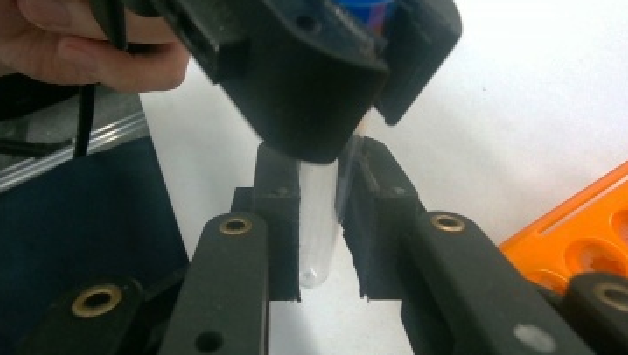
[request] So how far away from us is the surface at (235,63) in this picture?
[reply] about 0.062 meters
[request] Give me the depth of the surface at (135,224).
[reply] about 0.261 meters
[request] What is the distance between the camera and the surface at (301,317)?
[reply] about 0.180 meters
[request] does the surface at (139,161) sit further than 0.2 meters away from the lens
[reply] yep
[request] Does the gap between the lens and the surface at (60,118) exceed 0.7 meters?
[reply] yep
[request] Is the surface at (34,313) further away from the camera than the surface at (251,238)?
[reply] yep
